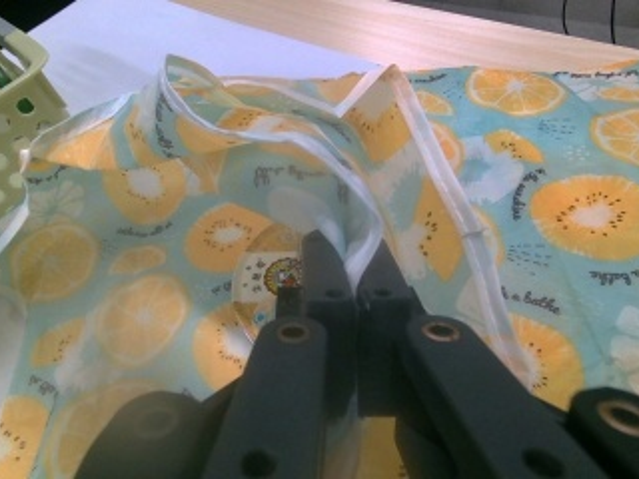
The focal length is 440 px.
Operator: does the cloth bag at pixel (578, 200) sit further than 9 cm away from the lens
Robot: Yes
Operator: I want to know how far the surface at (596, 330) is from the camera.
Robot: Maybe 16.5 cm.
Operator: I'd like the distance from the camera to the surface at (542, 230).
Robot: Depth: 19.3 cm.
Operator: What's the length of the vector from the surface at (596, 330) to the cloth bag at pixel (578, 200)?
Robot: Around 6.1 cm, point to point.
